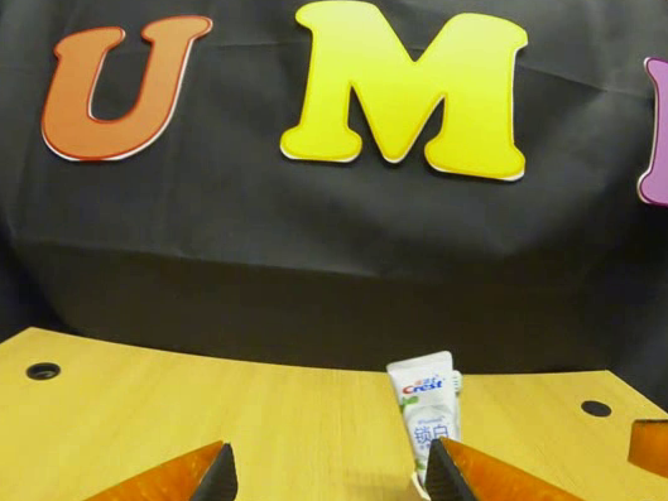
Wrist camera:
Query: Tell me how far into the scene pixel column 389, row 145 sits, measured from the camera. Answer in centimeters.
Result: Roughly 55.3 centimeters.
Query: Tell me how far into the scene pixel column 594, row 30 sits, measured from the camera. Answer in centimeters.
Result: Roughly 50.0 centimeters.
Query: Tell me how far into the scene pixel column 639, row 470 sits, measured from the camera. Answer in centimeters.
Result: Roughly 32.5 centimeters.
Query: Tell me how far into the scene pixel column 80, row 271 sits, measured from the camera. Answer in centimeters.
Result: Roughly 56.8 centimeters.
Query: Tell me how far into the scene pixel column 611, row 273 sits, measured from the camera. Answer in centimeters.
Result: Roughly 57.8 centimeters.
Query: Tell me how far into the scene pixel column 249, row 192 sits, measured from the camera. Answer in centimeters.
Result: Roughly 56.1 centimeters.
